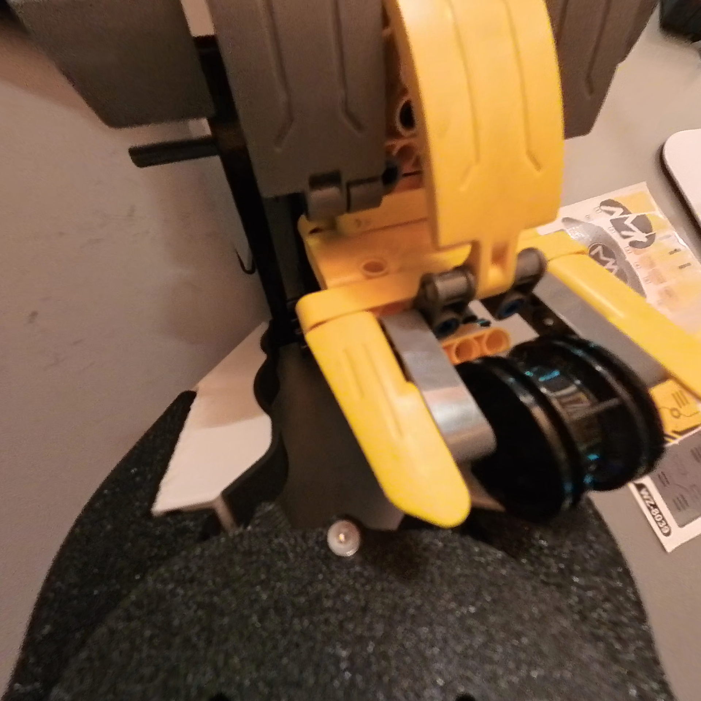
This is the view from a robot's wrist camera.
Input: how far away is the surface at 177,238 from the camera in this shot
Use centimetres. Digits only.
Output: 16.4
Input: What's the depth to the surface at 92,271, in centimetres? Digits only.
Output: 15.4
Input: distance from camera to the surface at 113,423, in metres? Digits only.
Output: 0.137
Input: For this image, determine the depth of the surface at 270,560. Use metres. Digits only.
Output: 0.049
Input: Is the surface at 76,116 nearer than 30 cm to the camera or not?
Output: Yes.
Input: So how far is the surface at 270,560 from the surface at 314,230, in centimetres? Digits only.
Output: 7.1
